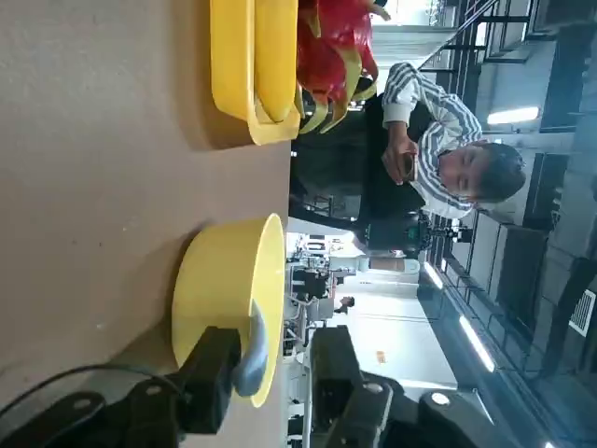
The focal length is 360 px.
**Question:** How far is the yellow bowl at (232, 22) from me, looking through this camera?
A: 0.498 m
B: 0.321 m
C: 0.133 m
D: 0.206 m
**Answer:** D: 0.206 m

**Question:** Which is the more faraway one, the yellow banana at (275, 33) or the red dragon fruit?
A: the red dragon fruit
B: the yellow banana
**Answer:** A: the red dragon fruit

